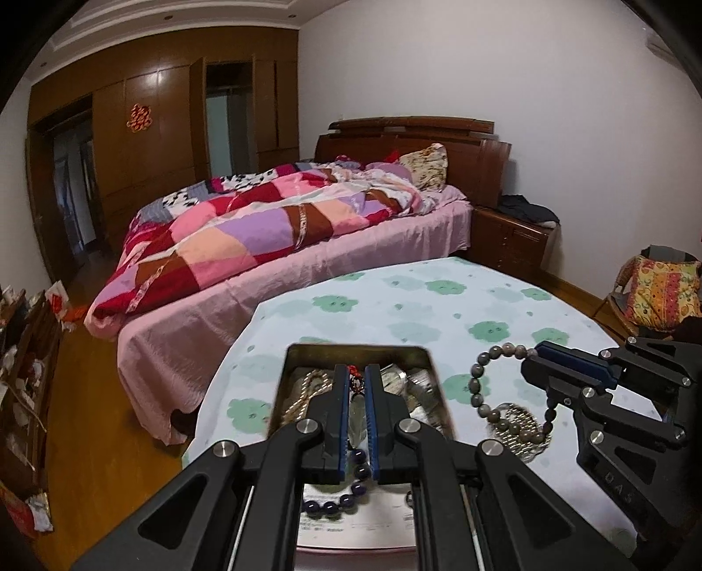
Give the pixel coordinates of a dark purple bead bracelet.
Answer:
(346, 496)

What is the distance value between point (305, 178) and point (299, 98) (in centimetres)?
257.9

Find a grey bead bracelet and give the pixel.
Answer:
[478,386]

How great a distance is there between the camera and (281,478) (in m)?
0.05

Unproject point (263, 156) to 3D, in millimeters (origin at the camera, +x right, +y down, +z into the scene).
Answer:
(-1122, -1810, 2862)

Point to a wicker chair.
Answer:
[621, 316]

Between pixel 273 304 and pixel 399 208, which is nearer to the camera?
pixel 273 304

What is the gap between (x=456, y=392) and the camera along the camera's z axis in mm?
276

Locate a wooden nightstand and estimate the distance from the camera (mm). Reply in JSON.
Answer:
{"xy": [510, 237], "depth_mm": 1411}

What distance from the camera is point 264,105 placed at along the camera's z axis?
2.52 metres

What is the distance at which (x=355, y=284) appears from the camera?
0.45 metres

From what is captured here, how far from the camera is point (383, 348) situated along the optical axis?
27.7 cm

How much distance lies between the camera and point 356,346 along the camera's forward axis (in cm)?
27.8

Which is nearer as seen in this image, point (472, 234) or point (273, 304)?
point (273, 304)

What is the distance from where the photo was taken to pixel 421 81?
5.413 feet

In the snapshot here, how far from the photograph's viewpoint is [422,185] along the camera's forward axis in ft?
5.25

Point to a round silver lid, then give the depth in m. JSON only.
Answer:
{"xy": [524, 447], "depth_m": 0.198}

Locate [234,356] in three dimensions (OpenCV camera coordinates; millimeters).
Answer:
(-157, 71, 325)

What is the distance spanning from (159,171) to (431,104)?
2790 millimetres

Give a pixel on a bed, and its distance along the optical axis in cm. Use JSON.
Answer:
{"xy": [272, 228], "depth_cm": 88.6}

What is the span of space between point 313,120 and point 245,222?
2812mm

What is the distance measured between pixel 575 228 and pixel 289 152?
3323 millimetres

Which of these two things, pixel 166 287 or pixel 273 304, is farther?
pixel 166 287
